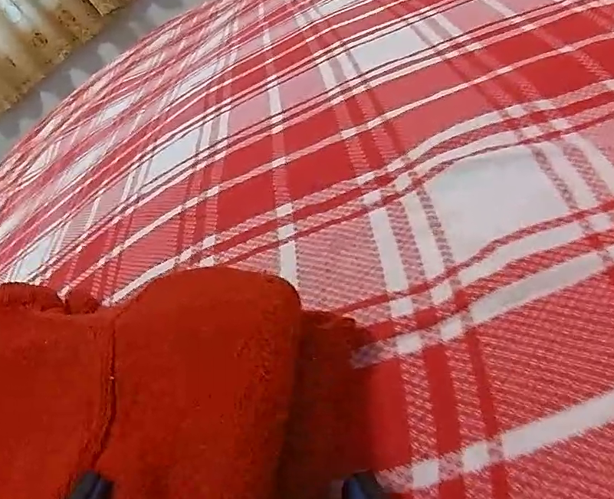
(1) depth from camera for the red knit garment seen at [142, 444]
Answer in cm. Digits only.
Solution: 10.8
